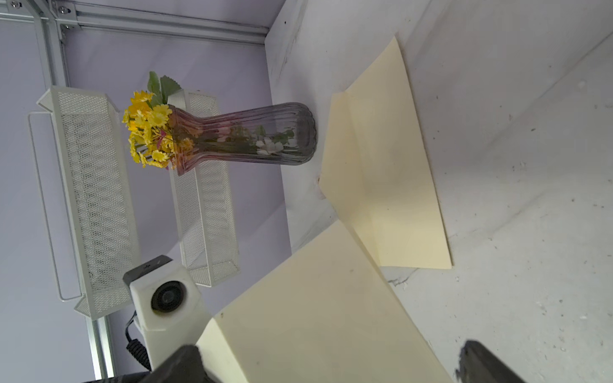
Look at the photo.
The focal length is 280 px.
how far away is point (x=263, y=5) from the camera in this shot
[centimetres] About 59.5 centimetres from the camera.
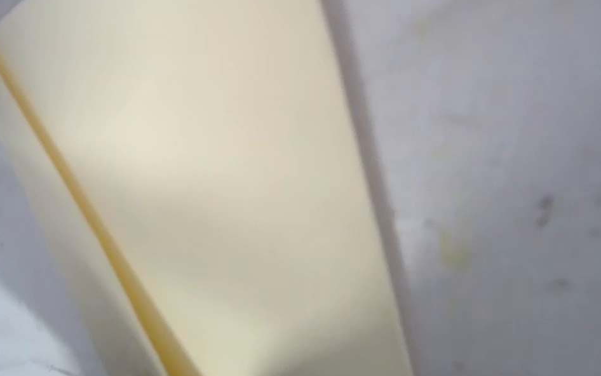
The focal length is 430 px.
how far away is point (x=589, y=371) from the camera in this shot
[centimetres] About 5.7 centimetres from the camera.
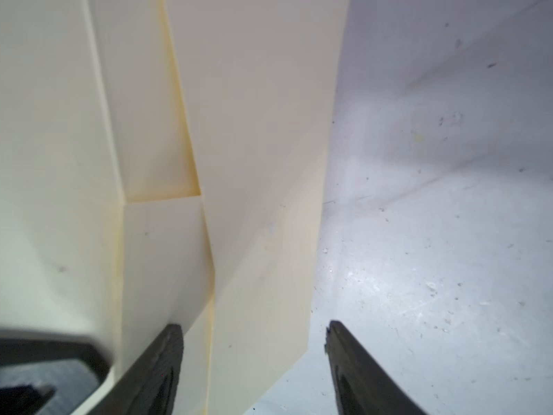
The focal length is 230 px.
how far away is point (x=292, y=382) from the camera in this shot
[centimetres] About 25.1 centimetres from the camera.
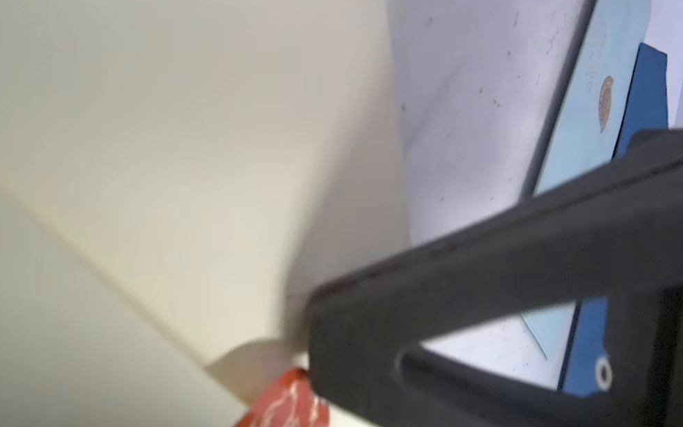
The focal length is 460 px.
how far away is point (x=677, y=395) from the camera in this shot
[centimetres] About 7.4 centimetres from the camera.
